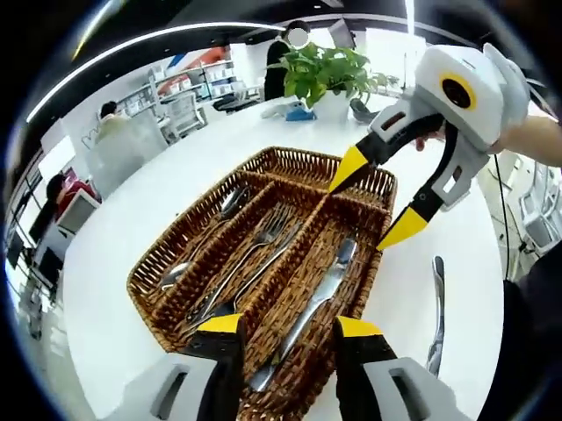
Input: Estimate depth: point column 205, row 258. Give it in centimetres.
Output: About 19.4 centimetres.
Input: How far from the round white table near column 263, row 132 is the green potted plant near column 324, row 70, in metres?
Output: About 0.295 metres.
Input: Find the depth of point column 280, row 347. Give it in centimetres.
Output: About 15.1 centimetres.
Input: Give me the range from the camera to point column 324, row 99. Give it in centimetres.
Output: About 52.1 centimetres.
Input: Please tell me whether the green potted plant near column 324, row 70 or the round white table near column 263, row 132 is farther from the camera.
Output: The round white table.
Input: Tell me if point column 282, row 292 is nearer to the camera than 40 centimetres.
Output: Yep.
